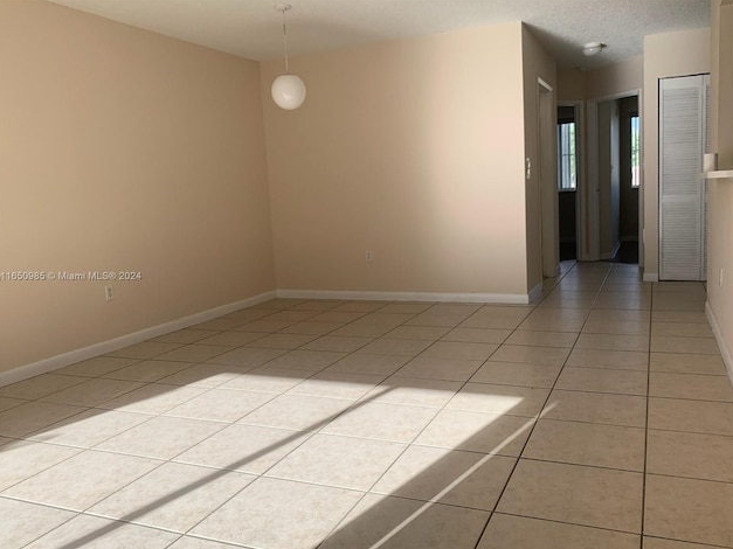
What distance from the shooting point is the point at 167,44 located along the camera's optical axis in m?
5.13

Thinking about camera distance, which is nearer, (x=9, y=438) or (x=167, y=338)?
(x=9, y=438)

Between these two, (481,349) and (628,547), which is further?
(481,349)

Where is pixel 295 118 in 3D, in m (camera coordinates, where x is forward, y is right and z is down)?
(6.29, -0.71, -1.55)

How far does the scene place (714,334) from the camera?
4.05 meters

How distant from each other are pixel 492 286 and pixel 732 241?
255 cm

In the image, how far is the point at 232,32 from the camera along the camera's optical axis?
515cm

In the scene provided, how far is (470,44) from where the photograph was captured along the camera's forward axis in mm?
5473

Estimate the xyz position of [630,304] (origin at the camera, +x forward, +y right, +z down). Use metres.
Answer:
(5.24, 2.19, 0.25)

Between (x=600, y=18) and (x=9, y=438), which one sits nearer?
(x=9, y=438)

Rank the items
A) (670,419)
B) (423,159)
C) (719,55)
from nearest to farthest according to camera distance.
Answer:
(670,419), (719,55), (423,159)

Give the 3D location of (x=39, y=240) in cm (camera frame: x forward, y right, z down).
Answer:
(407, -210, -22)

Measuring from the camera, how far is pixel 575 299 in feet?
18.4

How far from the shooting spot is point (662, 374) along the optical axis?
335cm

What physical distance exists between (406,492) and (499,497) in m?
0.32

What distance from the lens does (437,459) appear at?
245 centimetres

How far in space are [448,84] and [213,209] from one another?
7.77 ft

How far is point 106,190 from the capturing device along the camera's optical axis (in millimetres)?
4586

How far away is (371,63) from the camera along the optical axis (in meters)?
5.89

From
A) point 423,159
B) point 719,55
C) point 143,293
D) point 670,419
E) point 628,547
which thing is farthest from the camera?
point 423,159

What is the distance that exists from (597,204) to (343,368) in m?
5.43

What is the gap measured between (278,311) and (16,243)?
242 cm

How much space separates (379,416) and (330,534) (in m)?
1.03
